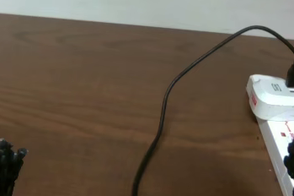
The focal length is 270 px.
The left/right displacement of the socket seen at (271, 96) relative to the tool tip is 14.7 centimetres to the right.
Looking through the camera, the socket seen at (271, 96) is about 31.7 centimetres away.
